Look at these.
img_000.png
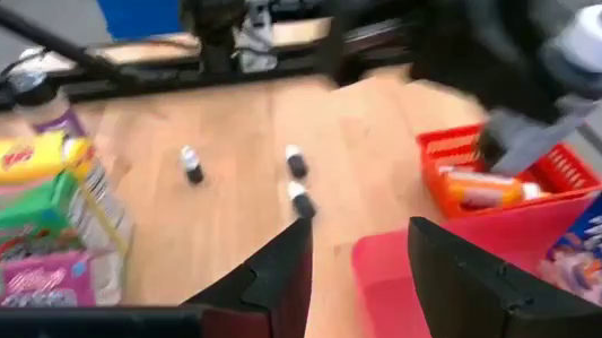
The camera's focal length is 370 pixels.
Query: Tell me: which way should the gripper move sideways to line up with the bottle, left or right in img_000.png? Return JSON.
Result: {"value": "left"}
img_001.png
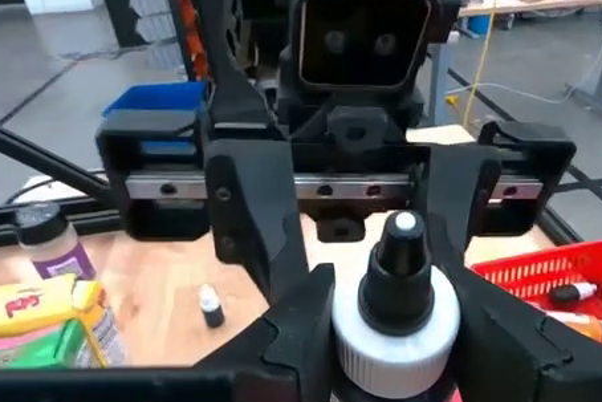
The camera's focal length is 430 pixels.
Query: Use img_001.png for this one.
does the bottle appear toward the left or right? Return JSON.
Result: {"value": "left"}
